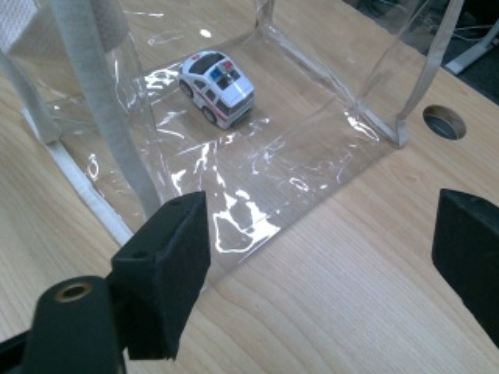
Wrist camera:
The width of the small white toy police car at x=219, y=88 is 6 centimeters.
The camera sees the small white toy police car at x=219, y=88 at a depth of 26 centimeters.
